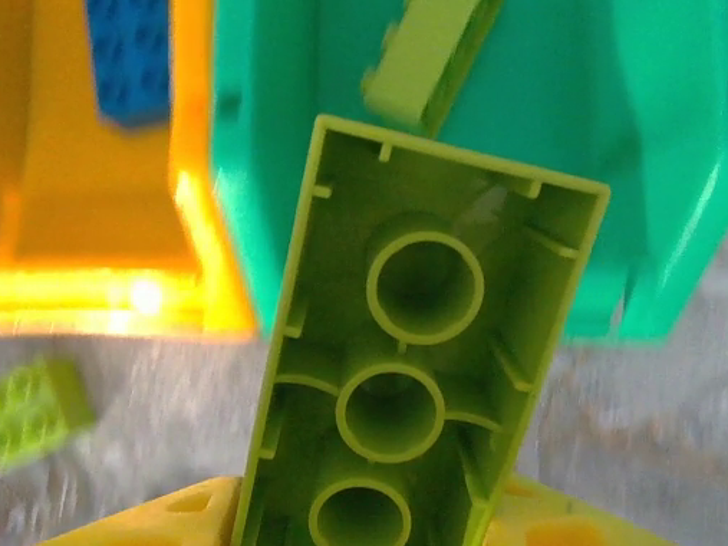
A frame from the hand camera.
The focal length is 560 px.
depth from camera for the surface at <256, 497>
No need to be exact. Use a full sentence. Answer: Measured from the camera, the surface at <256, 497> is 8 centimetres away.
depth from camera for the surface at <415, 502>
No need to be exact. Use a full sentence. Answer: Measured from the camera, the surface at <415, 502> is 9 centimetres away.
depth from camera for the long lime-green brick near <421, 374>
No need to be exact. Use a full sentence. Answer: Measured from the camera, the long lime-green brick near <421, 374> is 7 centimetres away.
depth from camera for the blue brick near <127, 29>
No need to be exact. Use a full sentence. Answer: Measured from the camera, the blue brick near <127, 29> is 20 centimetres away.
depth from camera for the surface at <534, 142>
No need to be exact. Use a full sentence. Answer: Measured from the camera, the surface at <534, 142> is 20 centimetres away.
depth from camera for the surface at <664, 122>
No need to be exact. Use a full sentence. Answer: Measured from the camera, the surface at <664, 122> is 14 centimetres away.
